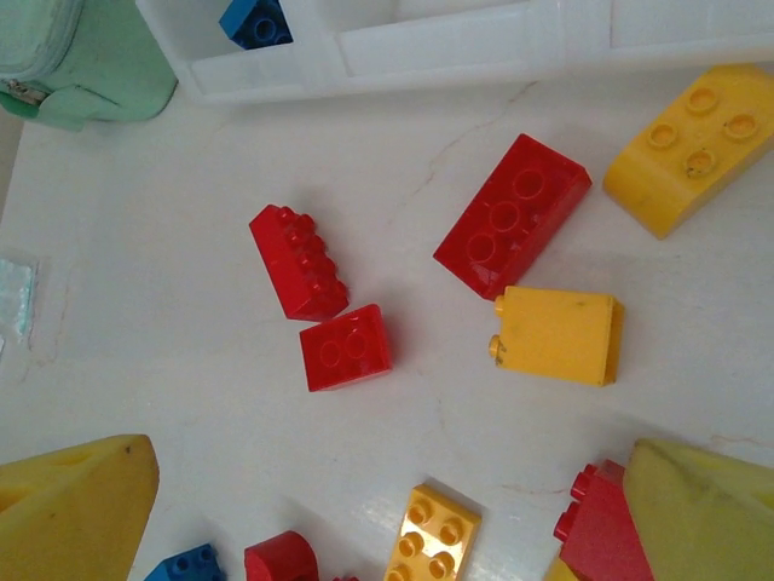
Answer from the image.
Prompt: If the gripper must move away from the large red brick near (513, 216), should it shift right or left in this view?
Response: left

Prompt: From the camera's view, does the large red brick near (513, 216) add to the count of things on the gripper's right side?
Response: yes

